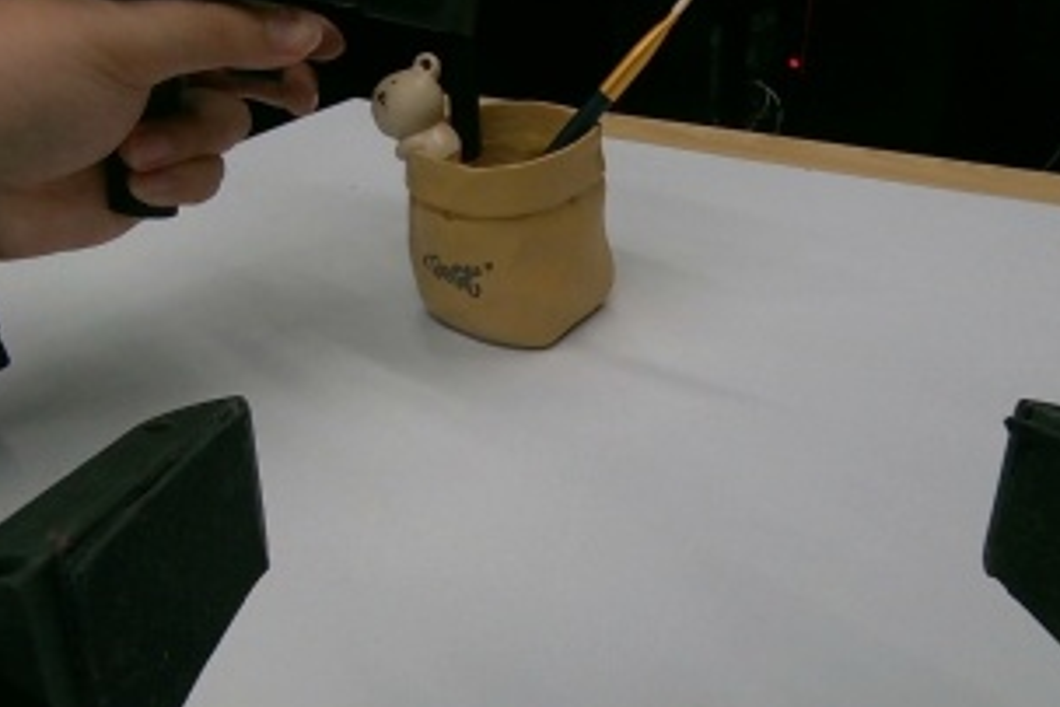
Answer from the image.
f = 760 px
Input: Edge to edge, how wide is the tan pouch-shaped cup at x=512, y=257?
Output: Looks like 8 centimetres.
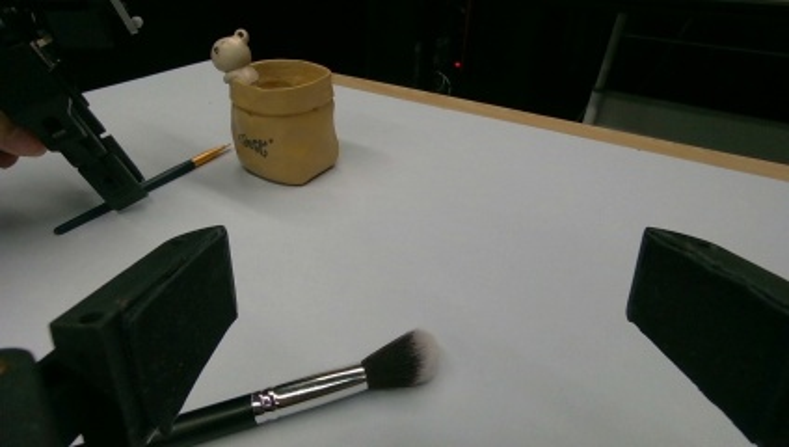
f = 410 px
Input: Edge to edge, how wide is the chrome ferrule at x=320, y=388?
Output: Looks like 1 centimetre.
